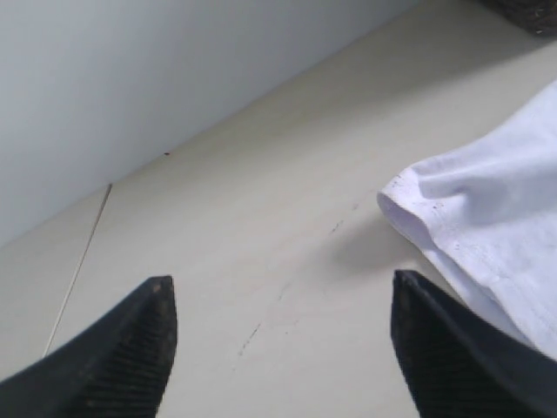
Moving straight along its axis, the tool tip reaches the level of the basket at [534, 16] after 35 cm.
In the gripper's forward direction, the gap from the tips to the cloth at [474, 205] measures 19 cm.
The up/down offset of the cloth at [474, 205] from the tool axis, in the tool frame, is 5 cm down.
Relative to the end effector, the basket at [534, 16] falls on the right.
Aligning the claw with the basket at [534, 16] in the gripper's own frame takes 25 cm to the right and 8 cm up.
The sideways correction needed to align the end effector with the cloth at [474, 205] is 14 cm to the right.
